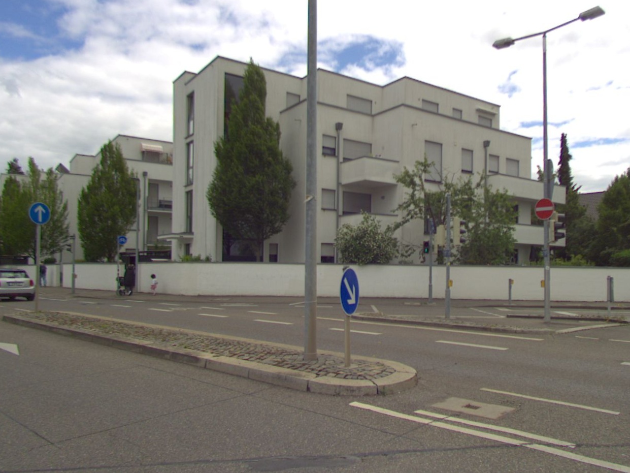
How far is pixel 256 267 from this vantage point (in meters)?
24.8

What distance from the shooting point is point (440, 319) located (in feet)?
48.0

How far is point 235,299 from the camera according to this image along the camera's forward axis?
23.4 metres

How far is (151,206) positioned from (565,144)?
39987 mm

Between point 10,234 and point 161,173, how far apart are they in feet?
43.4

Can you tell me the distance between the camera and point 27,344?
9.83m

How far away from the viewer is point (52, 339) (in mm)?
10456

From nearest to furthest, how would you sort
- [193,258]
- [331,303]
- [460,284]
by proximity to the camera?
[331,303]
[460,284]
[193,258]

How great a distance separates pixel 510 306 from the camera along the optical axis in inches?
827

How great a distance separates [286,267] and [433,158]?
35.1ft

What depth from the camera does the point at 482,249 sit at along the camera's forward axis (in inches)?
991

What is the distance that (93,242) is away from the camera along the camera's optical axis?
3697 centimetres

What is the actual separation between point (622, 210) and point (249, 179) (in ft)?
79.2

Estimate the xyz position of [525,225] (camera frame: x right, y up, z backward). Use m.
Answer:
(13.29, 0.71, -31.05)

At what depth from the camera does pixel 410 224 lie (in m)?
27.3

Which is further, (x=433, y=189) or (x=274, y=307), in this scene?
(x=433, y=189)

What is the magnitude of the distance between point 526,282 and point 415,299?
5.25m

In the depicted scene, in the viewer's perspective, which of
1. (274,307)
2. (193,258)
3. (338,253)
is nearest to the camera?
(274,307)

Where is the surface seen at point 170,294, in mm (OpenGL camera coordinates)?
(-7142, -2819, -26041)

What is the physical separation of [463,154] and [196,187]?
51.8ft

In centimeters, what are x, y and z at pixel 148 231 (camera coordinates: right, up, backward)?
(-1442, 41, -4590)

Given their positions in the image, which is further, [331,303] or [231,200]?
[231,200]

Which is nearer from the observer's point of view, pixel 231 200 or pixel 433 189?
pixel 231 200
